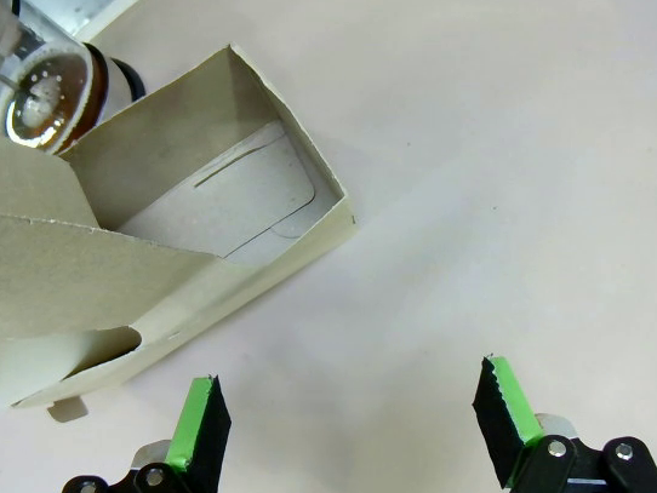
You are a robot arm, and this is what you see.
* **the spot at (554, 361) observed depth:** 21.8 centimeters
* **range the spot at (323, 331) to the spot at (106, 390):** 15.0 centimeters
* **the spot at (170, 68) camera depth:** 27.0 centimeters
* **the spot at (458, 79) z distance from camera:** 24.3 centimeters
* **3D dist the spot at (15, 464) to the spot at (458, 79):** 42.6 centimeters
* **the spot at (323, 331) depth estimate:** 23.7 centimeters
* **spatial distance the spot at (554, 361) to the spot at (170, 68):** 30.2 centimeters
* **camera range to the spot at (106, 390):** 25.0 centimeters
